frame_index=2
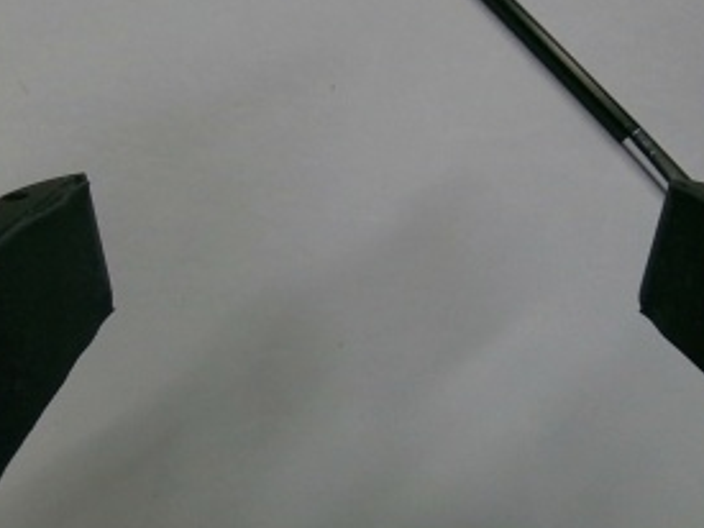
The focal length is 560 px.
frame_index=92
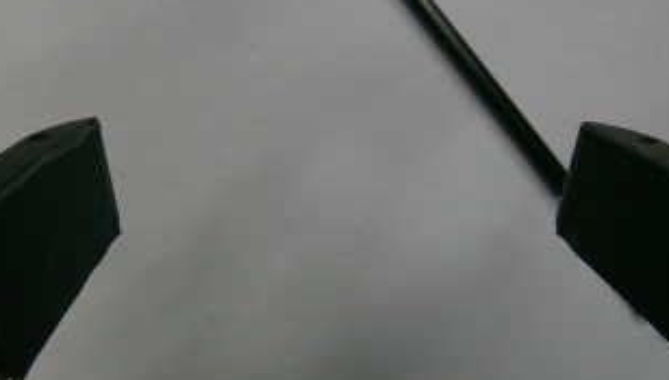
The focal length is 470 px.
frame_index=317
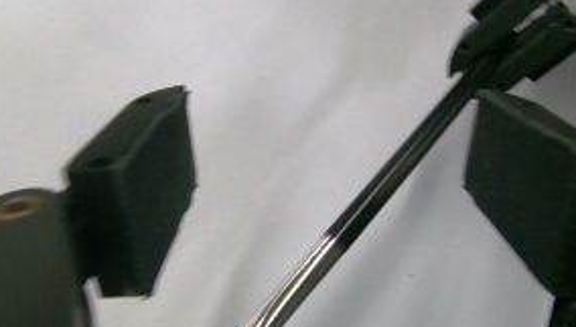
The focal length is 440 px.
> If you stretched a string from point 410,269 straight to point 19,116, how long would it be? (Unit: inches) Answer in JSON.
{"answer_in": 6.9}
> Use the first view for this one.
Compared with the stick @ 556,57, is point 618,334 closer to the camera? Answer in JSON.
{"answer": true}
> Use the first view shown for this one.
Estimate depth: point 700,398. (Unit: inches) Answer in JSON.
{"answer_in": 6.2}
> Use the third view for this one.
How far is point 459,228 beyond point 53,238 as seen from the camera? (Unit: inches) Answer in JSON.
{"answer_in": 4.8}
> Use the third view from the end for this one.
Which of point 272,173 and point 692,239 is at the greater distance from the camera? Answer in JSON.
{"answer": "point 272,173"}
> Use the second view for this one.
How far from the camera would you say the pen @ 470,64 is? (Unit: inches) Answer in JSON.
{"answer_in": 6.4}
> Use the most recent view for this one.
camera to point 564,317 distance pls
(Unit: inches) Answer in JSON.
{"answer_in": 8.6}
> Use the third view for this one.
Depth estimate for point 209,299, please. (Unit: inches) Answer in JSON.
{"answer_in": 6.7}
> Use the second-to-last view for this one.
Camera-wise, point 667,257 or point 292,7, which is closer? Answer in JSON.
{"answer": "point 667,257"}
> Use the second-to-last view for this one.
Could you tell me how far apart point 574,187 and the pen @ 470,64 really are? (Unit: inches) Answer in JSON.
{"answer_in": 3.2}
